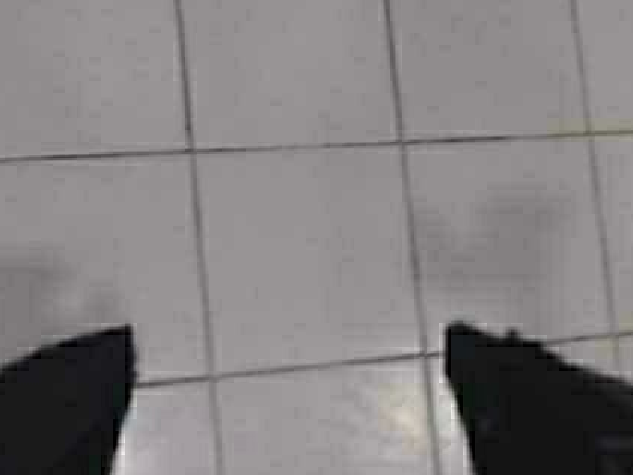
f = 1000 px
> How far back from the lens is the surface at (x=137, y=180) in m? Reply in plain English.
In this image, the depth of the surface at (x=137, y=180) is roughly 1.2 m.
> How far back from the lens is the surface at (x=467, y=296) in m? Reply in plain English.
In this image, the depth of the surface at (x=467, y=296) is roughly 1.3 m.
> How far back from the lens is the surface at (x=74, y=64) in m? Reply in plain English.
In this image, the depth of the surface at (x=74, y=64) is roughly 1.2 m.
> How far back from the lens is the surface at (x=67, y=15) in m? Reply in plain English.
In this image, the depth of the surface at (x=67, y=15) is roughly 1.2 m.
